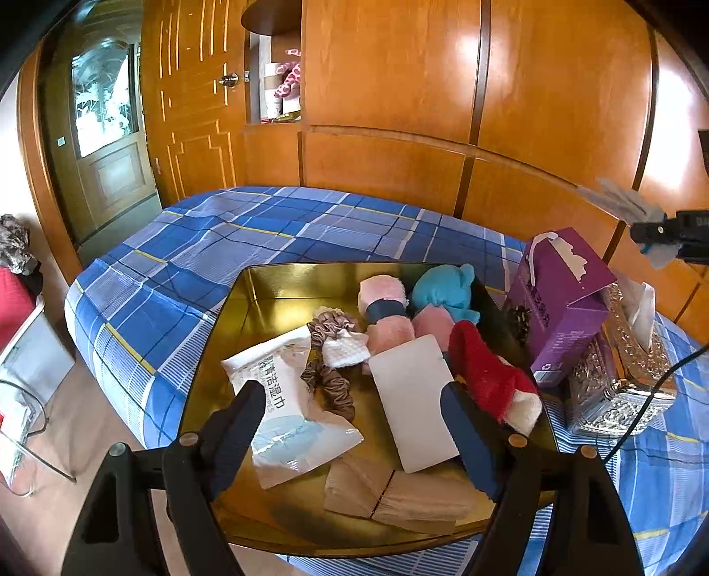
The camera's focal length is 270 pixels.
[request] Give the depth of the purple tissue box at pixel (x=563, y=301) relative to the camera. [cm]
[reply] Approx. 16.6 centimeters.
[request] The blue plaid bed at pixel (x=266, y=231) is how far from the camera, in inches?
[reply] Approx. 18.1 inches.
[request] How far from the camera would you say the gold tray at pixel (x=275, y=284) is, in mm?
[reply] Approx. 314 millimeters.
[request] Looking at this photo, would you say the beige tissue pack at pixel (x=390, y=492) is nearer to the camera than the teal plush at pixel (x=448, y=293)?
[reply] Yes.
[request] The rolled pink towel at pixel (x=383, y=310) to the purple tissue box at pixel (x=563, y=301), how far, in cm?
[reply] Approx. 16.9 centimeters.
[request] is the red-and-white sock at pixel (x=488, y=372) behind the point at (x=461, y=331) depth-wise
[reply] No.
